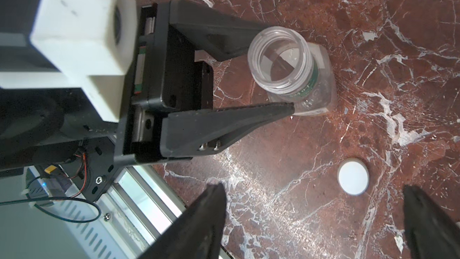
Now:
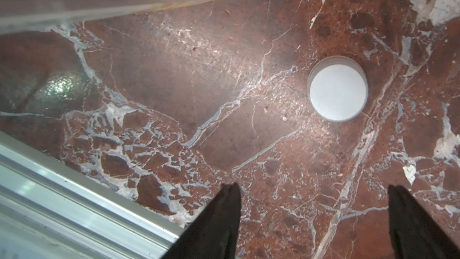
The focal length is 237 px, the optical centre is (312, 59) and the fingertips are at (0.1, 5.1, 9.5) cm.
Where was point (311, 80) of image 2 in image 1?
[339, 170]
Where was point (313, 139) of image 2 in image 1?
[339, 209]
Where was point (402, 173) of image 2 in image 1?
[394, 242]
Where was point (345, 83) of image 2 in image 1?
[357, 172]
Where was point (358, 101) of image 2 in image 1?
[364, 184]
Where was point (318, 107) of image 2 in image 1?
[342, 186]
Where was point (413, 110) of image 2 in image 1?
[396, 195]
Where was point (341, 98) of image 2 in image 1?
[354, 181]
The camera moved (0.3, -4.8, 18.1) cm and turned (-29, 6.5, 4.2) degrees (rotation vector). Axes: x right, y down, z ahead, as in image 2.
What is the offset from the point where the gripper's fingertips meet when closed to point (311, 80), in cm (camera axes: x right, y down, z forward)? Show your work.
In image 1: (339, 170)
Lens distortion: small, but non-square pixels can throw off triangulation
Depth by eye: about 15.6 cm
Right of the camera = (x - centre x) * depth / focal length = (311 - 312) * 15.6 / 237 = -0.1 cm
Down from the camera = (y - centre y) * depth / focal length = (80 - 59) * 15.6 / 237 = 1.4 cm
From the fingertips = (right, down, depth) - fingertips = (-0.1, 1.4, 15.6) - (0.1, 5.1, 9.5) = (-0.2, -3.7, 6.1) cm
Between the fingers? no
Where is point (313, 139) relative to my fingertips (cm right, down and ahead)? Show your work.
In image 1: (339, 209)
Lens distortion: small, but non-square pixels can throw off triangulation
Depth by eye: about 17.7 cm
Right of the camera: about 0.1 cm
Down from the camera: about 5.5 cm
From the fingertips = (right, down, depth) - fingertips = (0.1, 5.5, 17.7) - (0.1, 5.1, 9.5) = (0.0, 0.4, 8.2) cm
Between the fingers? no
